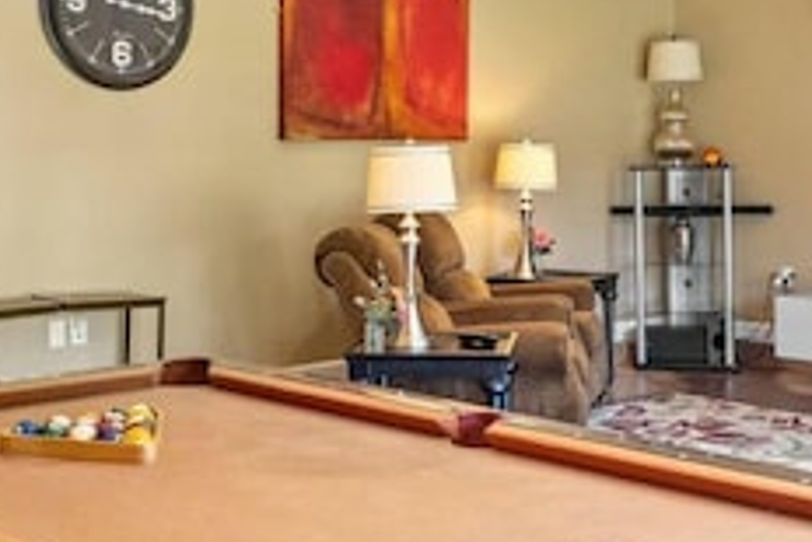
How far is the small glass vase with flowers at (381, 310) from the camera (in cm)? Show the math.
Edge pixels: (380, 276), (382, 353)
Real size ~ 27.0 cm
Size in the image = sqrt((382 - 380)**2 + (353 - 276)**2) = 77 px
Focal length ~ 1390 px
Distance = focal length * real size / size in the image = 1390 * 27.0 / 77 = 487.4 cm
